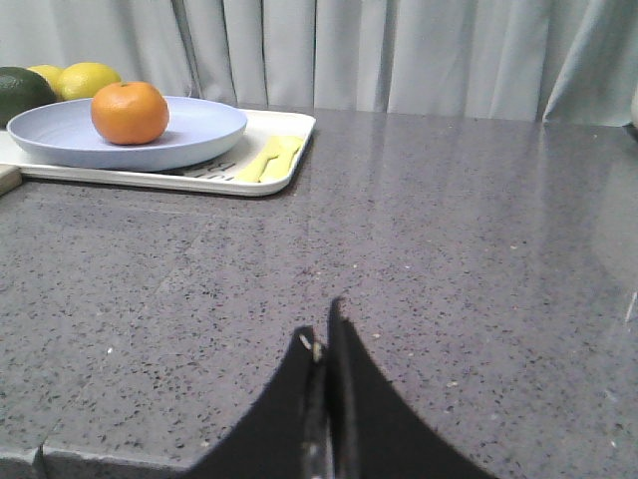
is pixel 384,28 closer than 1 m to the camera Yes.
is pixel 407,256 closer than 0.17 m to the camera No.
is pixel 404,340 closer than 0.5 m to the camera Yes.
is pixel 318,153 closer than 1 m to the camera Yes.
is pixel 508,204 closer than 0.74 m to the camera Yes.
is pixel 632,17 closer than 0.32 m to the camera No.
